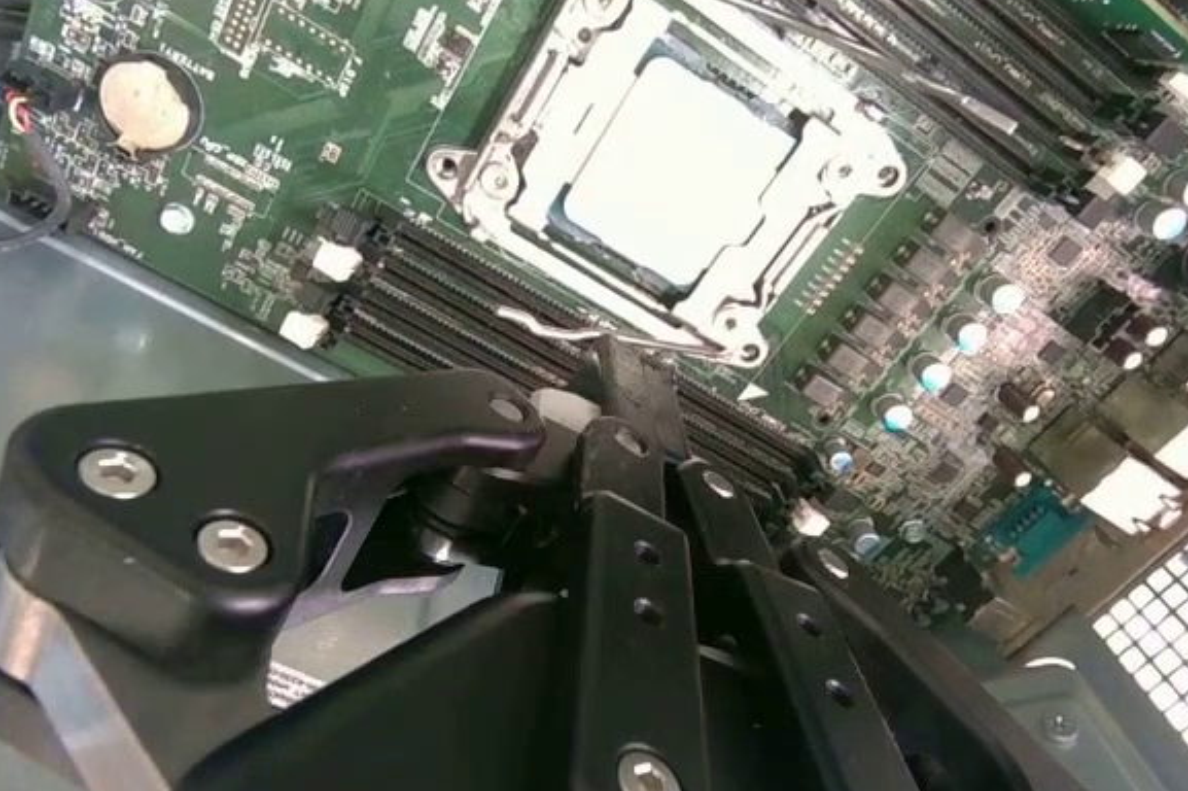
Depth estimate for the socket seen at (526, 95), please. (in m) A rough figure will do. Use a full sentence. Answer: Measured from the camera, the socket seen at (526, 95) is 0.19 m away.
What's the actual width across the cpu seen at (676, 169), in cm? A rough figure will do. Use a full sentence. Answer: The cpu seen at (676, 169) has a width of 4 cm.
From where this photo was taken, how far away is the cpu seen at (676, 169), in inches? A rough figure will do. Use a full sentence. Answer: From the lens, the cpu seen at (676, 169) is about 8 in away.
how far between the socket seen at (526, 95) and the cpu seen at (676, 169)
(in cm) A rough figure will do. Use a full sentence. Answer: Going straight from the socket seen at (526, 95) to the cpu seen at (676, 169) covers 4 cm.
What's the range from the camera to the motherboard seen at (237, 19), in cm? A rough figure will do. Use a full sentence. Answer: The depth of the motherboard seen at (237, 19) is 19 cm.
